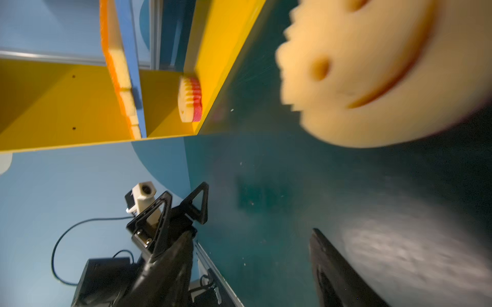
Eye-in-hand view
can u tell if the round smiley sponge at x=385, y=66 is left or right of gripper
right

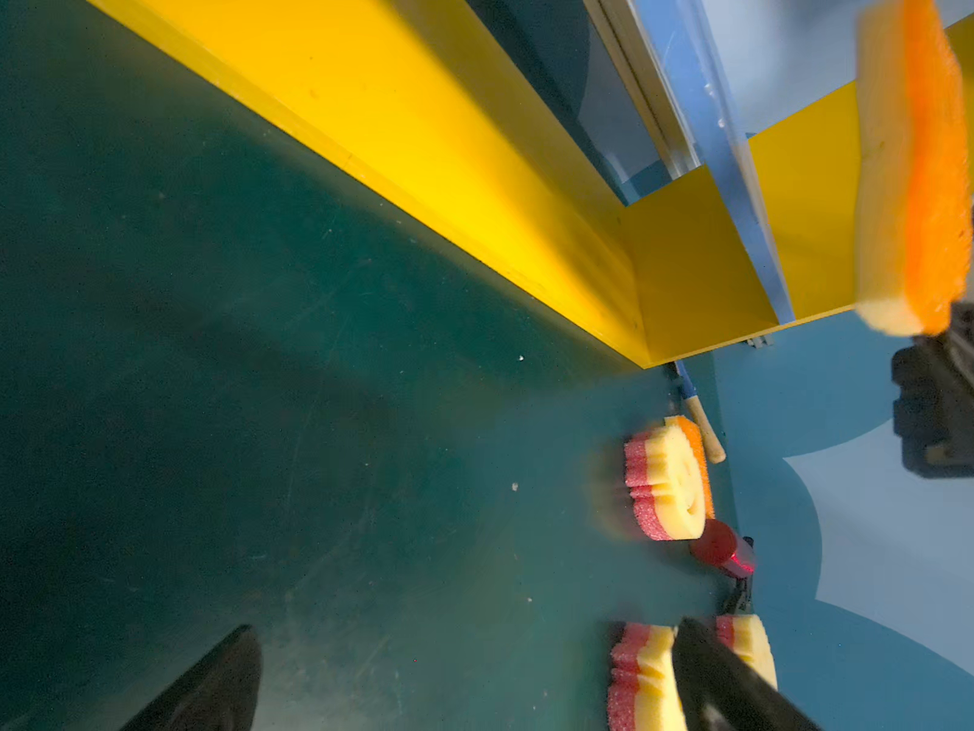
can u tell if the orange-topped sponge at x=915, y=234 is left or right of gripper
right

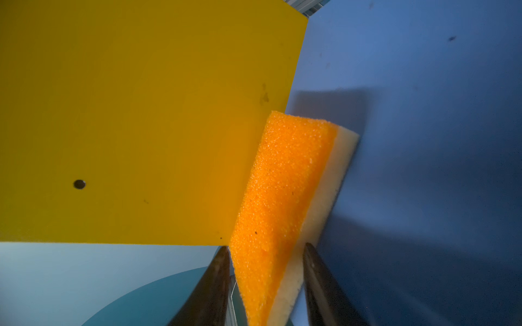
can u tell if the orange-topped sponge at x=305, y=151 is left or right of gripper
right

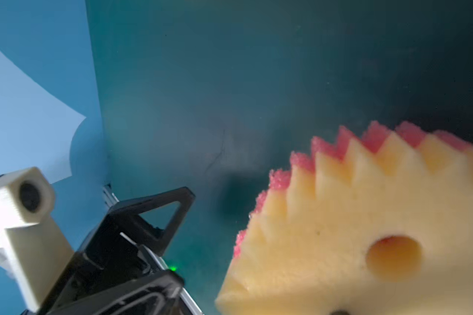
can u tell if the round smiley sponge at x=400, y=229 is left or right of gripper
right

